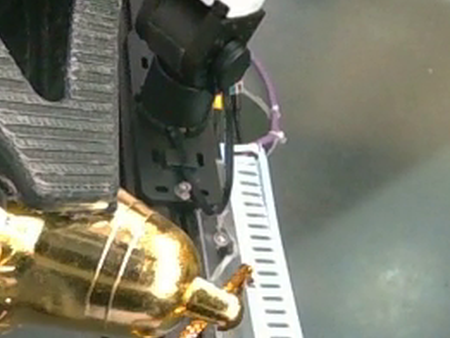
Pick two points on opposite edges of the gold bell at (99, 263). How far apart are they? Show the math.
Actual size ≈ 1.7 cm
Endpoints: (98, 331), (101, 207)
Size in the image = √((101 - 98)² + (331 - 207)²) = 124 px
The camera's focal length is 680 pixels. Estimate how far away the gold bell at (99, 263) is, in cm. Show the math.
Depth = focal length · actual size / size in the image = 680 · 1.7 / 124 = 9.3 cm
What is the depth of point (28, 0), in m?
0.12
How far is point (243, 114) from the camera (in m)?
0.64
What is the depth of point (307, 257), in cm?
55.9
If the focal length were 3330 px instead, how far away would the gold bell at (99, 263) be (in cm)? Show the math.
Depth = focal length · actual size / size in the image = 3330 · 1.7 / 124 = 45.7 cm
